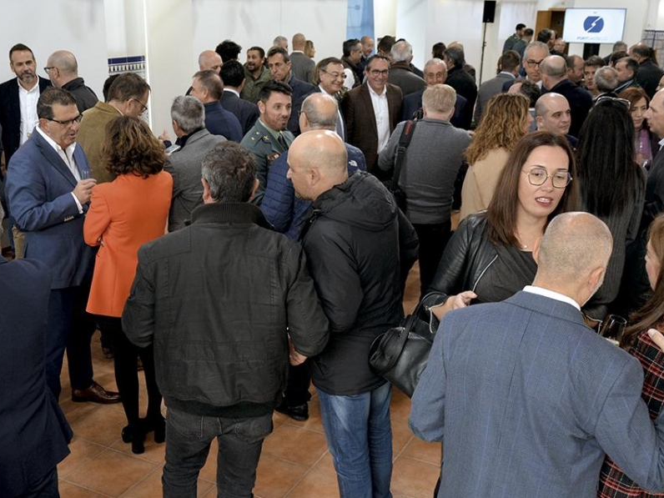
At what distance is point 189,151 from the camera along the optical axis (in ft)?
11.4

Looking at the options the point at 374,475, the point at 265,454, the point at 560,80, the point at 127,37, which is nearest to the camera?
the point at 374,475

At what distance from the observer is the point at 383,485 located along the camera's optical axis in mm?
2795

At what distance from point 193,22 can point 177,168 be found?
5.52 metres

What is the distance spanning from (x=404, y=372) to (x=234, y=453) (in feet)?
2.12

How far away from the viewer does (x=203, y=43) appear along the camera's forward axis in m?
8.64

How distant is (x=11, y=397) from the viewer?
1929mm

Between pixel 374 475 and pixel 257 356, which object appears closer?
pixel 257 356

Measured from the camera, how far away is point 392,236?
99.0 inches

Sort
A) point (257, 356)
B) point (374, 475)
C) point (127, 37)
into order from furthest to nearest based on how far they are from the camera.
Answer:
point (127, 37), point (374, 475), point (257, 356)

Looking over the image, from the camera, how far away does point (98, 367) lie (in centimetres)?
423

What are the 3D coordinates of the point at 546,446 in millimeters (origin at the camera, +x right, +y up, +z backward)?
(469, -433, -1602)

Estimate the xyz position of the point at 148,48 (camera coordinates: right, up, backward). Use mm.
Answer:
(-2062, 2244, -7926)

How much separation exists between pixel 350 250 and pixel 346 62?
696cm

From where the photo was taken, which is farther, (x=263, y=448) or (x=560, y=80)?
(x=560, y=80)

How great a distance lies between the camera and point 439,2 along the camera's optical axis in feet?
47.9

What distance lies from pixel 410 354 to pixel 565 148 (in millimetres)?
877

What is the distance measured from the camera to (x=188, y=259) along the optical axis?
86.9 inches

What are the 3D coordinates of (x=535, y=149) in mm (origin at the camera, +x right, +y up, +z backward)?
(679, 332, -2443)

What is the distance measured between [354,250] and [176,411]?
80 cm

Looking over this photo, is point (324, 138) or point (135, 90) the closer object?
point (324, 138)

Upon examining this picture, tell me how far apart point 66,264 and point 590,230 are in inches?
98.7

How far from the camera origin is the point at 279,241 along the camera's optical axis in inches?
89.0
